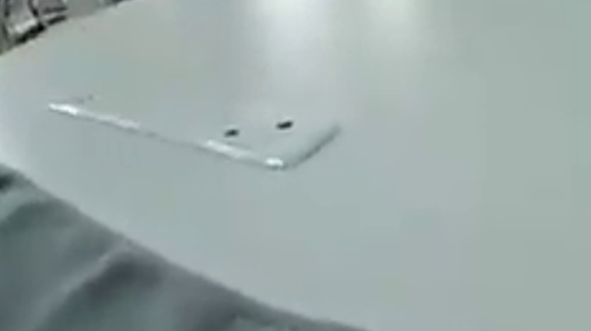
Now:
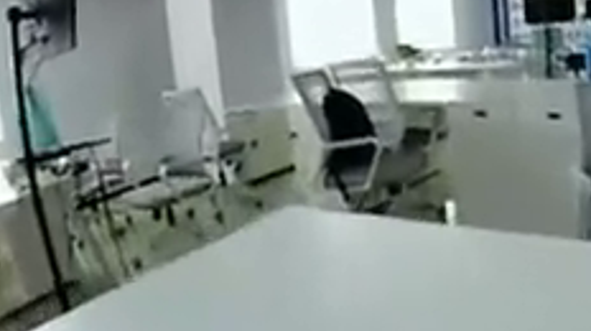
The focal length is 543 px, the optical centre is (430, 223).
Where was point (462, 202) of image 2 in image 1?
hidden
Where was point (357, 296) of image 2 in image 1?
[263, 8]
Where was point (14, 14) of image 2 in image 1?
out of view
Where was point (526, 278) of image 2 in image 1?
out of view
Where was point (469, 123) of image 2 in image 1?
out of view
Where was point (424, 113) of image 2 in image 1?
out of view
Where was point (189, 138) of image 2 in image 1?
out of view
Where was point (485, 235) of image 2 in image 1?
out of view
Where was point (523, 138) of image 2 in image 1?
out of view
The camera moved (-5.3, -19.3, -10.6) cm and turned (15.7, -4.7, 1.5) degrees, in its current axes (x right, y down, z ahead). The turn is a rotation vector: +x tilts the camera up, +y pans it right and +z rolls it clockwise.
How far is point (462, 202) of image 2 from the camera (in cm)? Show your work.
In image 1: hidden, so can't triangulate
Depth by eye ~ 302.1 cm
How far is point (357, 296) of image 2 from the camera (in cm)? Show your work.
In image 1: (263, 8)
Lens distortion: too large to triangulate
Depth by eye ~ 79.0 cm
